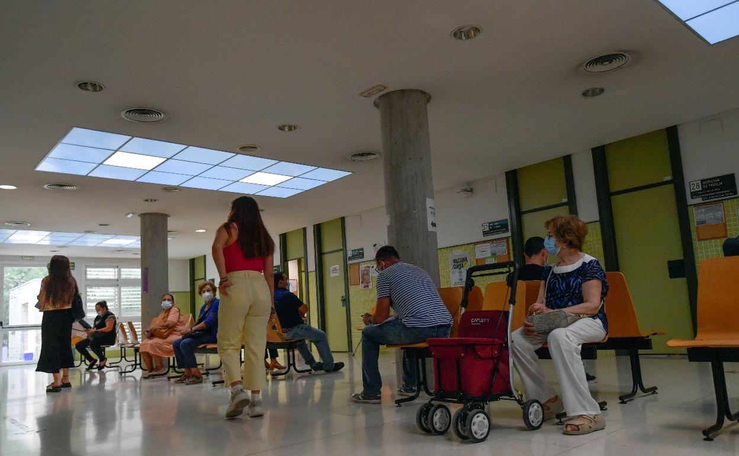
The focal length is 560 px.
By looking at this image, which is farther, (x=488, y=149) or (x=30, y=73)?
(x=488, y=149)

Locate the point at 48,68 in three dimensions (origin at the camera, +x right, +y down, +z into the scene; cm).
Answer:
(-298, -147, 522)

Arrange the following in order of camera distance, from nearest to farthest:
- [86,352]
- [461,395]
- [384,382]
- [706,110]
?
[461,395], [384,382], [706,110], [86,352]

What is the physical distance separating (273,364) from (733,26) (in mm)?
6726

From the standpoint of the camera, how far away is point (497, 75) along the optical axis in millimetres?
5883

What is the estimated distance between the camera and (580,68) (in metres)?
5.84

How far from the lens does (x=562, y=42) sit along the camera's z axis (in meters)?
5.23

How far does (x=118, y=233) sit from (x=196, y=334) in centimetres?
821

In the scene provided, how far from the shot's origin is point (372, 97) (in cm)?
629

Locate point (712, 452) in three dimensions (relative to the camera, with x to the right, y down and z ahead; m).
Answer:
(1.59, 1.04, 2.61)

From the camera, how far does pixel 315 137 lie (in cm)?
765

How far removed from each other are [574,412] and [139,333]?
1966 cm

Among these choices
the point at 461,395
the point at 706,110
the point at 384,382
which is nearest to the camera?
the point at 461,395

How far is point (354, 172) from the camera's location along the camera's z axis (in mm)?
9609

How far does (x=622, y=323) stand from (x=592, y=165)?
521 centimetres

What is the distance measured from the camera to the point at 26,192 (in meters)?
9.79

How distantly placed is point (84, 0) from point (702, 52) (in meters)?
5.60

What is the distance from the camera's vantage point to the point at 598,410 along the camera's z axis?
314cm

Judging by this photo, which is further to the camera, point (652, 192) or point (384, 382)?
point (652, 192)

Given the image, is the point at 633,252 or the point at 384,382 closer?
the point at 384,382

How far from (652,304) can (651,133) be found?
248 centimetres

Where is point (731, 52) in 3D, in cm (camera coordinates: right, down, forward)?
(363, -176, 564)

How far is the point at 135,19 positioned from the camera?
14.6ft
